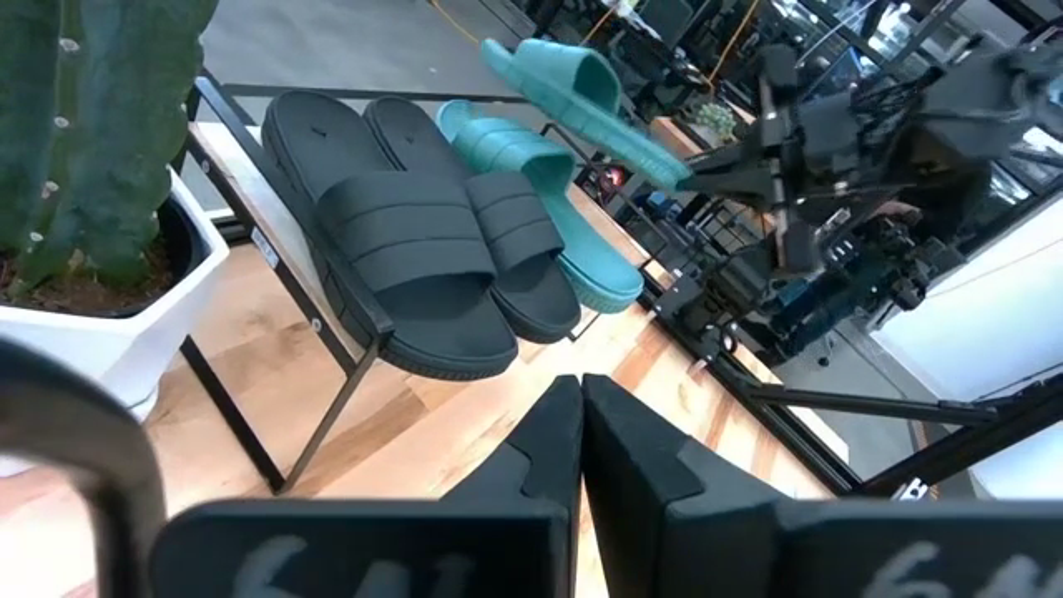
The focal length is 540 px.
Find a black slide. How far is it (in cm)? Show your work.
Location: (382, 215)
Opposite edges: (316, 266), (466, 200)
Size in pixels = √((466 - 316)² + (266 - 200)²) = 164 px
Actual size ≈ 9.6 cm
Depth = focal length × actual size / size in pixels = 540 × 9.6 / 164 = 31.6 cm
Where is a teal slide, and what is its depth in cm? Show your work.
Location: (492, 142)
Opposite edges: (481, 113), (635, 300)
Size in pixels = √((635 - 481)² + (300 - 113)²) = 242 px
Actual size ≈ 21.1 cm
Depth = focal length × actual size / size in pixels = 540 × 21.1 / 242 = 47.1 cm
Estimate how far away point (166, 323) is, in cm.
27.1
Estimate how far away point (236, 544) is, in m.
0.034
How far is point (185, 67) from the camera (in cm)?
22.2
